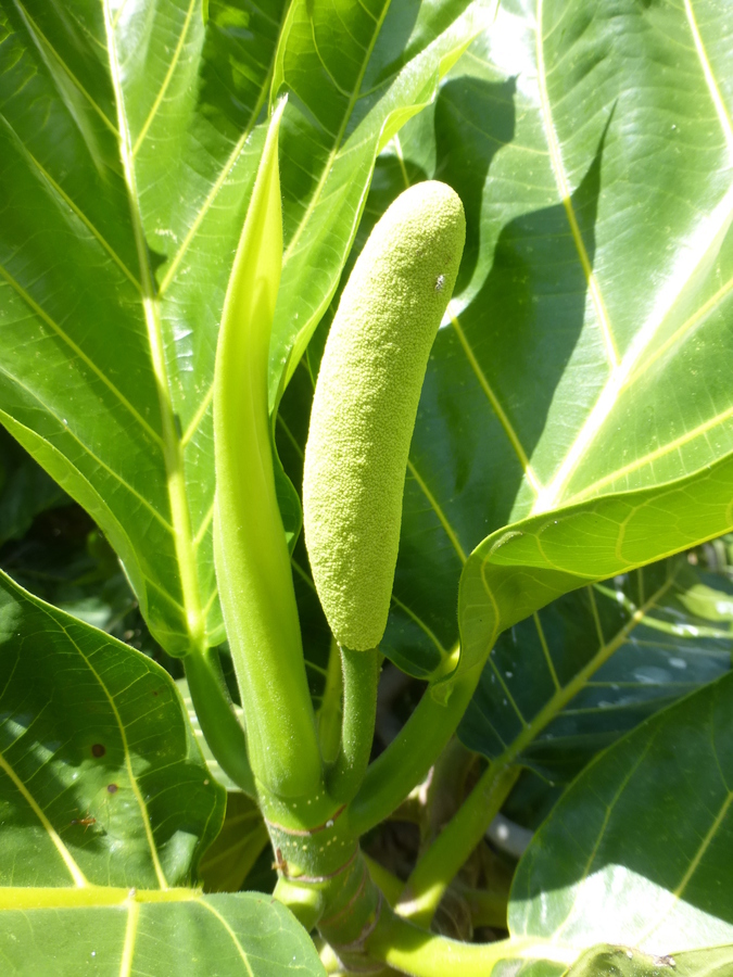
| the elongated inflorescence at (x=375, y=405) est. width (inches) | 1.1 |
| est. length of the pointed bud sheath at (x=257, y=510) (inches) | 8.5 |
| camera range to the pointed bud sheath at (x=257, y=510) (inches) | 15.1 |
| the elongated inflorescence at (x=375, y=405) measured length (inches) | 5.3 |
| distance from the elongated inflorescence at (x=375, y=405) to the pointed bud sheath at (x=257, y=510) (inches) | 2.3 |
